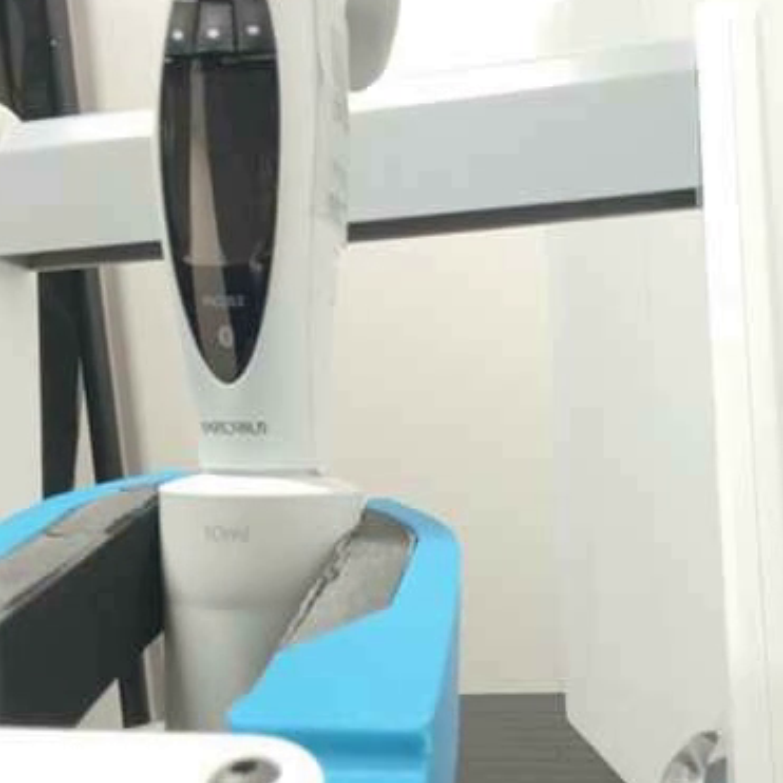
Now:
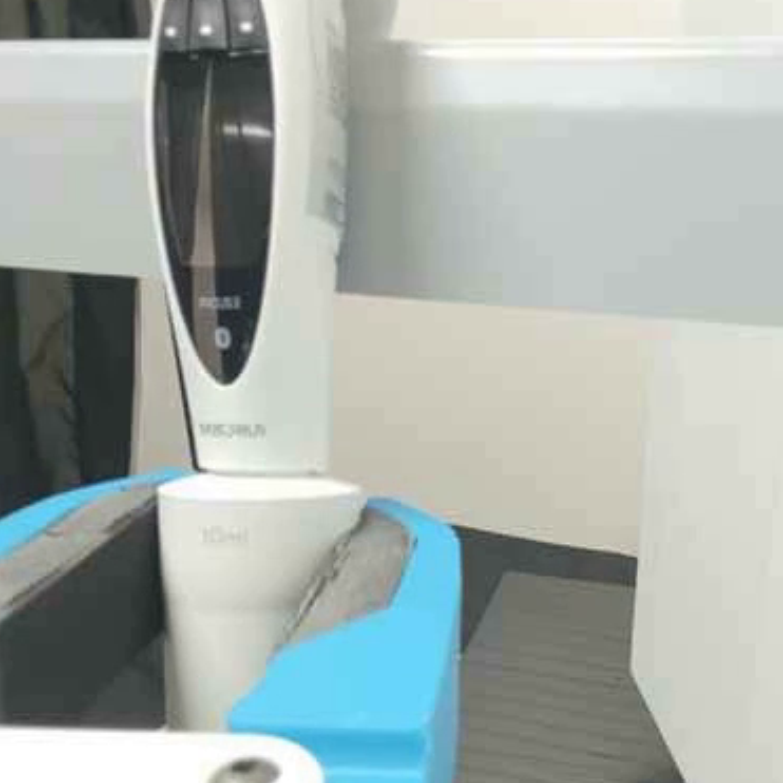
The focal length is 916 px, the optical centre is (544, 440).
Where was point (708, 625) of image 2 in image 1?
[623, 616]
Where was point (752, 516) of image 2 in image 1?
[641, 493]
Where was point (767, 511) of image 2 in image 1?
[651, 481]
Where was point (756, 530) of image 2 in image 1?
[646, 502]
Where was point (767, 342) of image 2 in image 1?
[632, 356]
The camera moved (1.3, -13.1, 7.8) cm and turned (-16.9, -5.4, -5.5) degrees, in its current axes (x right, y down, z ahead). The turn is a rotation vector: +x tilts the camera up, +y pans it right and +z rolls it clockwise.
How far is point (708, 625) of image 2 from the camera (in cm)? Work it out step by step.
Match in image 1: (623, 616)
Lens distortion: small
With the camera's turn undone = (623, 616) rotated by (16.9, 5.4, 5.5) degrees = (705, 355)
Parallax in y = 355 - 625 = -270 px
Pixels from centre = 355 - 440 = -85 px
Depth = (focal length × move down - pixels from centre × move ahead) / parallax = (916 × (-13.1) - (-85) × 7.8) / (-270) = (-11999.6 - (-663)) / (-270) = -11336.6 / (-270) = 42.0 cm
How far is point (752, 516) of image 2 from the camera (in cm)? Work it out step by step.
Match in image 1: (641, 493)
Lens distortion: small
With the camera's turn undone = (641, 493) rotated by (16.9, 5.4, 5.5) degrees = (741, 231)
Parallax in y = 231 - 516 = -285 px
Pixels from centre = 231 - 440 = -209 px
Depth = (focal length × move down - pixels from centre × move ahead) / parallax = (916 × (-13.1) - (-209) × 7.8) / (-285) = (-11999.6 - (-1630.2)) / (-285) = -10369.4 / (-285) = 36.4 cm
